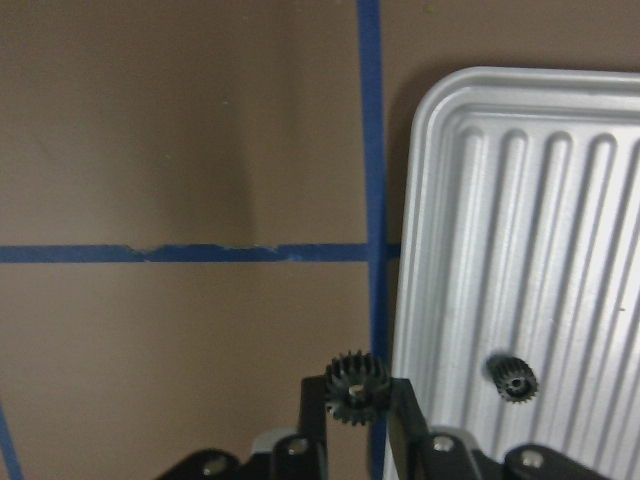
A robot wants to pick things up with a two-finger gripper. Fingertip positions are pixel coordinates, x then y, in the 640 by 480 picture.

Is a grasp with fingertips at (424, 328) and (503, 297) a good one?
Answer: No

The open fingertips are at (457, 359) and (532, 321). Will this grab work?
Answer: No

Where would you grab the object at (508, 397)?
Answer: [[475, 391], [551, 359]]

